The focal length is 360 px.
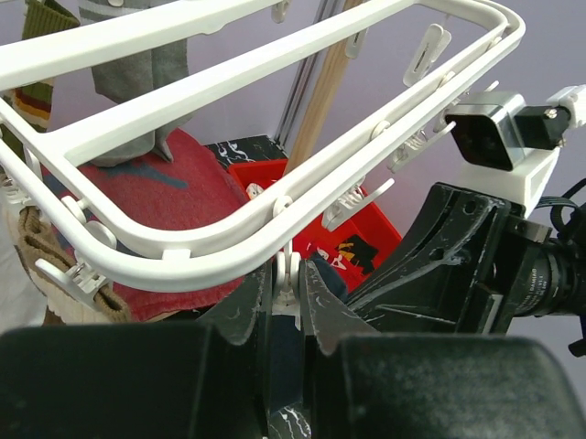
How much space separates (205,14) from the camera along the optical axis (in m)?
0.231

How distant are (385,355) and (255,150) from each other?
917mm

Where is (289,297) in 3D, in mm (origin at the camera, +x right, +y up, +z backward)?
(-2, -29, -140)

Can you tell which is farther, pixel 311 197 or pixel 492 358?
pixel 311 197

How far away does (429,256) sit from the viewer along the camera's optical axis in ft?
0.680

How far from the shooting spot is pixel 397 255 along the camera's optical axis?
225 mm

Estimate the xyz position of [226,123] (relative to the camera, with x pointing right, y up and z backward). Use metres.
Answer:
(-0.165, 0.241, -0.869)

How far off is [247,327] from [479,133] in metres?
0.193

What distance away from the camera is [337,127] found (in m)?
0.871

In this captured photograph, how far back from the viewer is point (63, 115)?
1.980 ft

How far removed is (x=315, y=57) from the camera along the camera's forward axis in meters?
0.839

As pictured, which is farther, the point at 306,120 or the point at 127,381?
the point at 306,120

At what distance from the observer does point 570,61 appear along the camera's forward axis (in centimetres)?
50.9

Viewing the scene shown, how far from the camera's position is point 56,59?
0.579 feet

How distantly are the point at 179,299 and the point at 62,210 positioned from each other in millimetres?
422

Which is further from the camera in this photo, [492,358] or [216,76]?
[216,76]

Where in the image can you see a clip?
[287,270]

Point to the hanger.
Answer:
(183, 249)

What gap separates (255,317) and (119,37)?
0.189m
